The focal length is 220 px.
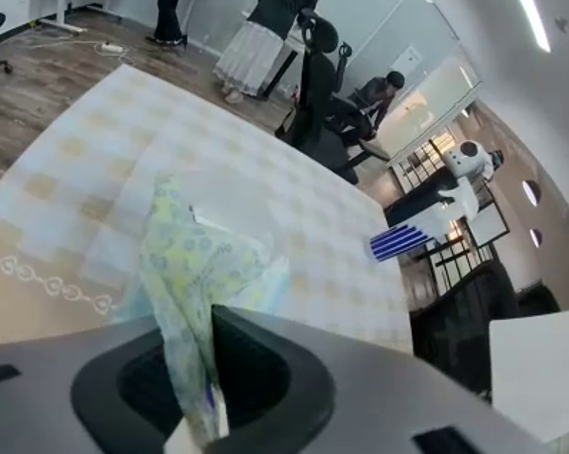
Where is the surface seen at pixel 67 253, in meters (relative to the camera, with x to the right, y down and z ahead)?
(-0.206, 0.033, 0.143)

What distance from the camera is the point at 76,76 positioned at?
34.15 inches

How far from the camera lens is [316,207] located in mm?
464

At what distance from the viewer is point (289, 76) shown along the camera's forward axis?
2675mm

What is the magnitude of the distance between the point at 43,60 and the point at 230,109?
1.762m

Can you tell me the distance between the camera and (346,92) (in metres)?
2.935

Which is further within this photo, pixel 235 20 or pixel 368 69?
pixel 368 69

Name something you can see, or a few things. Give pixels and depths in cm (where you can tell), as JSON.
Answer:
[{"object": "checked table", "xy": [46, 199], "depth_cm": 13.8}, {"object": "pale printed tissue", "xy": [186, 257]}]

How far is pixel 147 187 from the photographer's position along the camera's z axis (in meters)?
0.233

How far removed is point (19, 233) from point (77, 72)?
1888mm

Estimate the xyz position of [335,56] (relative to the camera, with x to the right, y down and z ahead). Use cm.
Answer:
(80.4, -216.5, 242.9)

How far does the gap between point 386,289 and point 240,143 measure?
461 mm

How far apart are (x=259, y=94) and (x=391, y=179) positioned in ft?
9.608

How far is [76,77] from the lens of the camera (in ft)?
2.828

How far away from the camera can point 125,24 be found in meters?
1.472

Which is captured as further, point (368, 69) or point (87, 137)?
point (368, 69)

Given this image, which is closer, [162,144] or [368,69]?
[162,144]

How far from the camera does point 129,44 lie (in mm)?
1366
